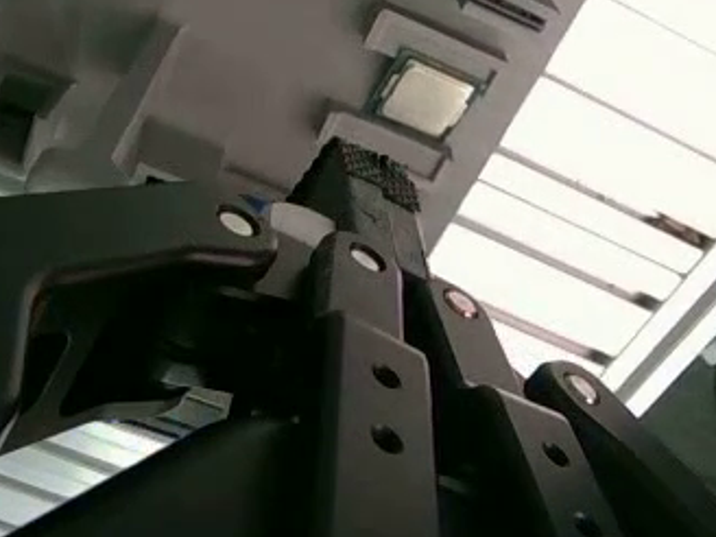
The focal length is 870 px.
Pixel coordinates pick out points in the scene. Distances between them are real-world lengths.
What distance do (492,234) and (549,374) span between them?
291 millimetres

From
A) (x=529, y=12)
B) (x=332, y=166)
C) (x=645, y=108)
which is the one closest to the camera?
(x=332, y=166)

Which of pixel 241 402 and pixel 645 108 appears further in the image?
pixel 645 108

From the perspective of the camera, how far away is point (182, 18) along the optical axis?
13.60 inches

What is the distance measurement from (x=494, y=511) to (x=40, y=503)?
0.472 metres

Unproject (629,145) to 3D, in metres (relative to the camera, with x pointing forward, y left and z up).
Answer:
(0.389, -0.120, 0.055)

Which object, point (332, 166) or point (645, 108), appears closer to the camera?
point (332, 166)

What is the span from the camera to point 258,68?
1.172 ft

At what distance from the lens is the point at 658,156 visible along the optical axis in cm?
39.3

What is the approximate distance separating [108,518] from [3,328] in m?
0.020

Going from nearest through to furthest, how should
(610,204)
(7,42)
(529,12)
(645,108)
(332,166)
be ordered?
(332,166)
(529,12)
(7,42)
(645,108)
(610,204)

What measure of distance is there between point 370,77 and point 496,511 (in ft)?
0.934

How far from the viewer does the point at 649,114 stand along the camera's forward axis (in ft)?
1.252

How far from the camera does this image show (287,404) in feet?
0.351

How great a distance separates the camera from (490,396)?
108mm

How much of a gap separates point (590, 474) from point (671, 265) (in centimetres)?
34.9

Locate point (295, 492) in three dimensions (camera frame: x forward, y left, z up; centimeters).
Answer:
(8.3, 0.6, -2.1)

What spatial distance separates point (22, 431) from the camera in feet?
0.310

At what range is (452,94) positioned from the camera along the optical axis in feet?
1.158

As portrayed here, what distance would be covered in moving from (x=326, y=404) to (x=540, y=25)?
0.273m

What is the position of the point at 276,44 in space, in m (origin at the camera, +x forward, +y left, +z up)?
(0.352, 0.034, 0.092)

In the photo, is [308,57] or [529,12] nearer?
[529,12]

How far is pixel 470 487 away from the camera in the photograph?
102 mm
